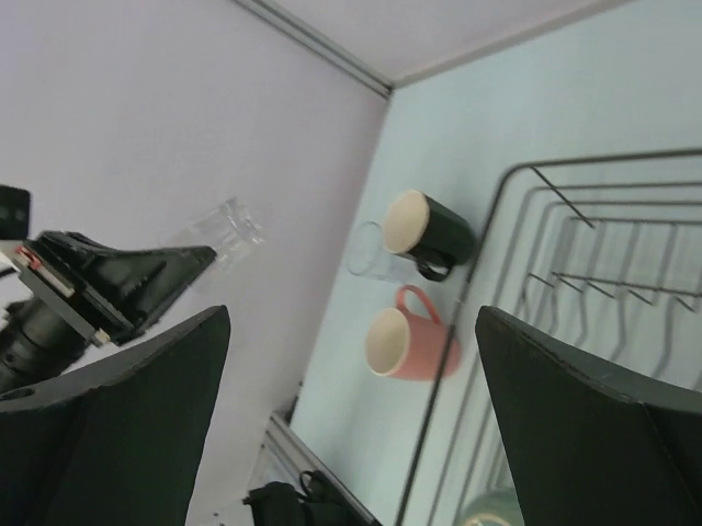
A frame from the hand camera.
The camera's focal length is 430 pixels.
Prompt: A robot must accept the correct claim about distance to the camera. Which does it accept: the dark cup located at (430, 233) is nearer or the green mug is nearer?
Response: the green mug is nearer

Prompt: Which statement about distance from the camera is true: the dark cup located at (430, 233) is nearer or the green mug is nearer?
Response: the green mug is nearer

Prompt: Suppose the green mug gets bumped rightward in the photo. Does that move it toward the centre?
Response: no

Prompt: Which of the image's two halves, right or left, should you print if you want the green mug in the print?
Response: right

